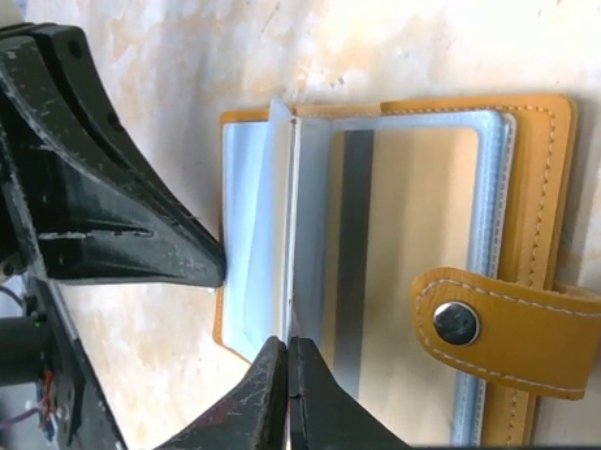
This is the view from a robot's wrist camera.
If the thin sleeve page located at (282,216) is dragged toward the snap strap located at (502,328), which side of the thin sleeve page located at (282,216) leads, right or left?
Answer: Right.
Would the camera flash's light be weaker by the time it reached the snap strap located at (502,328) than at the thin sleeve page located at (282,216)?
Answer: No.
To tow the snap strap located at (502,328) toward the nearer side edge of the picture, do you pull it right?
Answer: Yes.
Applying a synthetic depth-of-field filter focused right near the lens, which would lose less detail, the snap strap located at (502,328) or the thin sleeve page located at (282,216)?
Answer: The snap strap.
